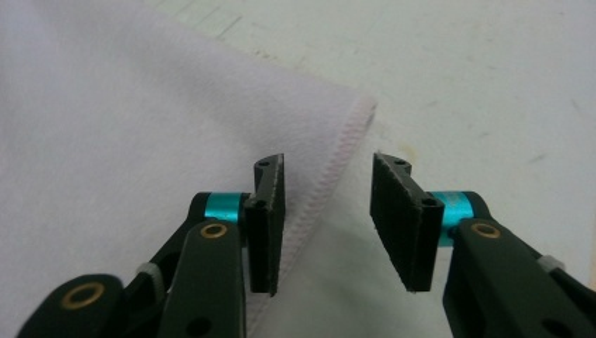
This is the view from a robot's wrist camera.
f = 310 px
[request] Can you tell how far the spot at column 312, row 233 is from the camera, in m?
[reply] 0.115 m.
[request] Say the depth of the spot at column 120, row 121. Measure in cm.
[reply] 13.9 cm.
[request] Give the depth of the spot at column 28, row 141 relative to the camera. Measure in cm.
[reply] 13.8 cm.
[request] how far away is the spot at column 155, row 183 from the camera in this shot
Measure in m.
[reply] 0.113 m.
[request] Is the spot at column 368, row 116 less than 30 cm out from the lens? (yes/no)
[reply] Yes.
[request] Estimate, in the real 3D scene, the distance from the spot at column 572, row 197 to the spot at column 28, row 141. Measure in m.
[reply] 0.233 m.
